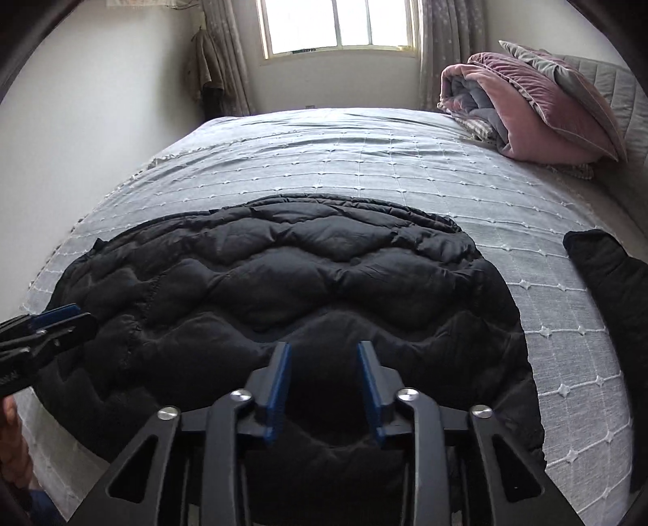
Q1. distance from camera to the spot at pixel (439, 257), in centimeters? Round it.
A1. It's about 19 centimeters away.

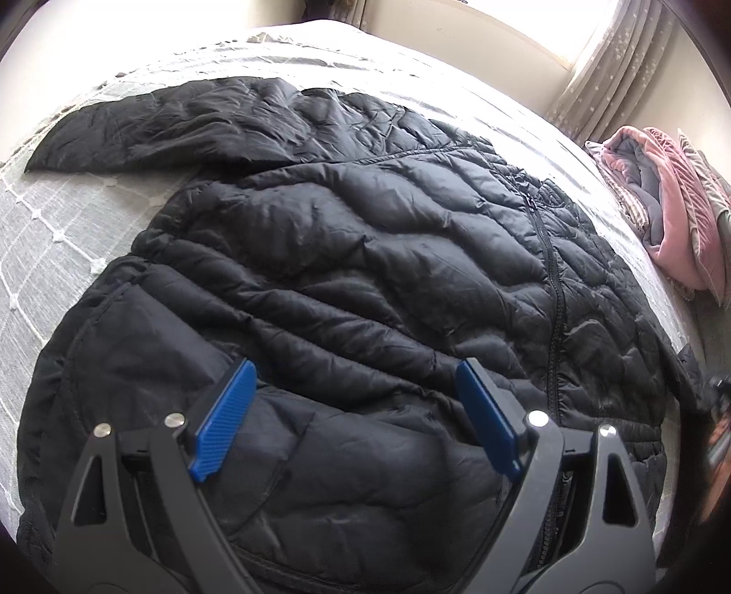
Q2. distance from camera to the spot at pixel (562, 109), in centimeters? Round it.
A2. It's about 124 centimeters away.

